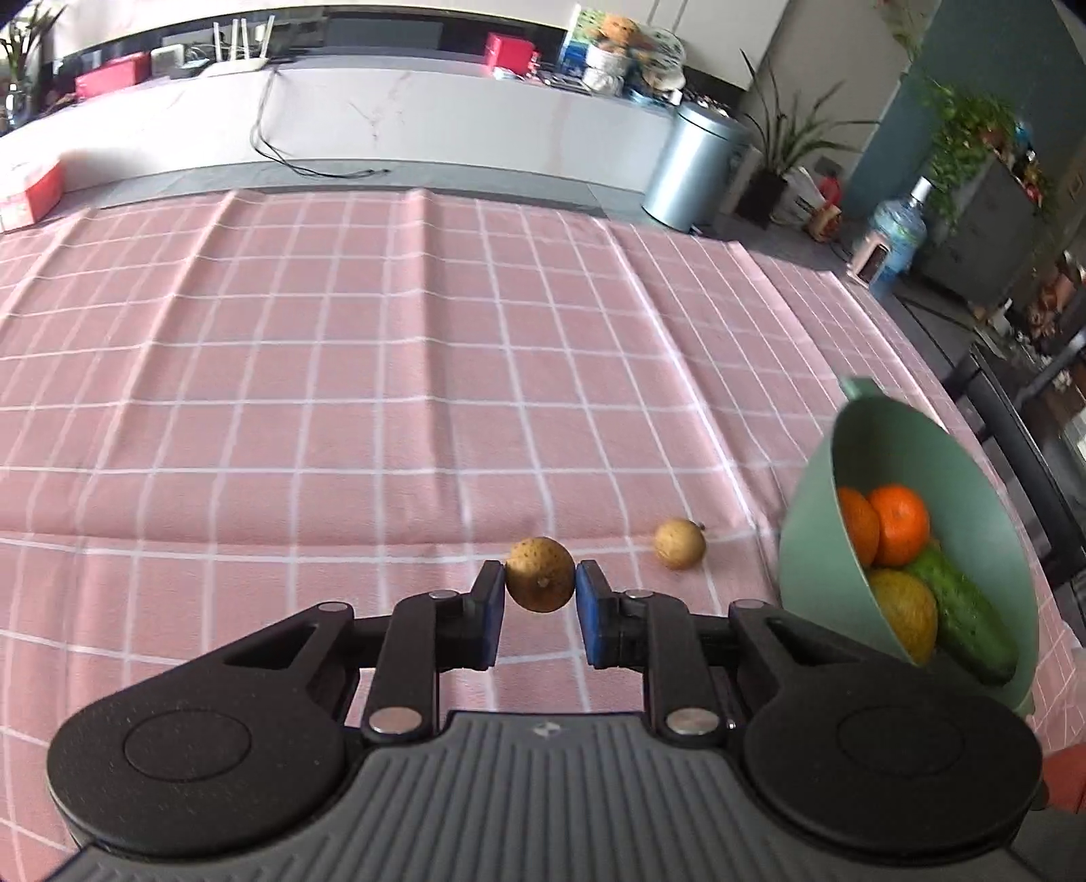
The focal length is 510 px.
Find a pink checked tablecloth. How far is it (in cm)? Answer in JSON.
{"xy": [340, 374], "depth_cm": 25.6}
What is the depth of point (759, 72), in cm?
139.9
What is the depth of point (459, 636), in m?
0.097
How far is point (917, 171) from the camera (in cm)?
179.2
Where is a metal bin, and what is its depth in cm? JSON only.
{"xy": [693, 167], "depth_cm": 128.8}
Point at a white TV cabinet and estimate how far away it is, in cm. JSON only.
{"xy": [408, 129], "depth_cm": 123.0}
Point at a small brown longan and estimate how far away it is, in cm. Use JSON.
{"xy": [540, 574], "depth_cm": 13.8}
